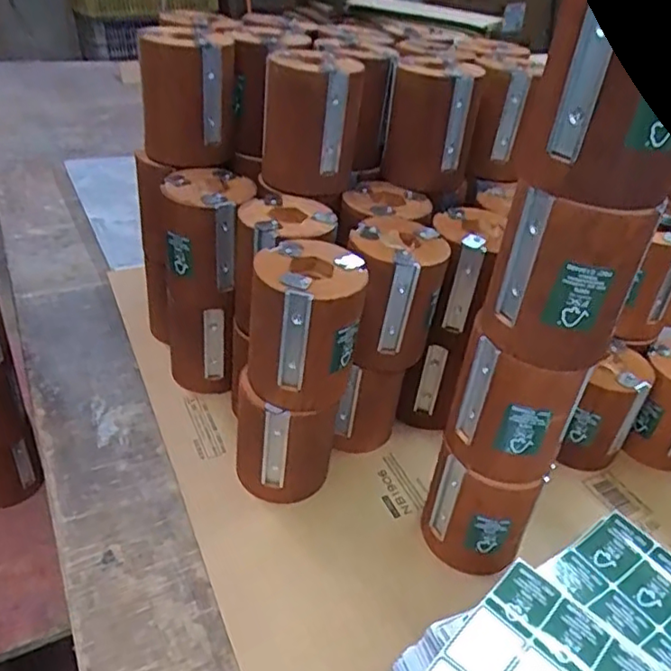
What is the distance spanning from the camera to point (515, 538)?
0.443 m

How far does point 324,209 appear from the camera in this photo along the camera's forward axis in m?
0.505

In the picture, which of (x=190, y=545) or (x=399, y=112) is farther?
(x=399, y=112)

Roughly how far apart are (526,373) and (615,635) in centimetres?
16.9

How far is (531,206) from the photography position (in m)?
0.333

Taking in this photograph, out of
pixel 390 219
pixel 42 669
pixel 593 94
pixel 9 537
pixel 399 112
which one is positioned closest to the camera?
pixel 593 94

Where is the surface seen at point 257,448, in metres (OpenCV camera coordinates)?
(-0.062, 0.090, 0.481)

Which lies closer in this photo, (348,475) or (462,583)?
(462,583)

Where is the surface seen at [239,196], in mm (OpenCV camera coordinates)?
(-81, -118, 509)

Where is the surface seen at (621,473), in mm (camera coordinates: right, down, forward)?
(276, 133, 579)

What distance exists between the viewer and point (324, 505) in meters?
0.507

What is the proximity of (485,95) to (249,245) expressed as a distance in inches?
10.11

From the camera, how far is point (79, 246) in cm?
85.6

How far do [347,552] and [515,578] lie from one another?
13.6cm

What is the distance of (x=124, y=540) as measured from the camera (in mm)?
471

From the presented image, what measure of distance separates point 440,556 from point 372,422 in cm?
13.3

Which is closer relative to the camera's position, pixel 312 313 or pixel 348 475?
pixel 312 313

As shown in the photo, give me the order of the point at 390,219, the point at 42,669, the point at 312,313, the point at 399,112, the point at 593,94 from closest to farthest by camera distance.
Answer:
the point at 593,94
the point at 312,313
the point at 390,219
the point at 399,112
the point at 42,669

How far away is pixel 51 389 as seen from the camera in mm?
590

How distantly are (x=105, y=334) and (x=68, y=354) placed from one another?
6.4 centimetres

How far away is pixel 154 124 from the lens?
0.574 m

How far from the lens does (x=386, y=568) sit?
465 mm

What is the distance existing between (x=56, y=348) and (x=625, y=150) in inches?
22.89
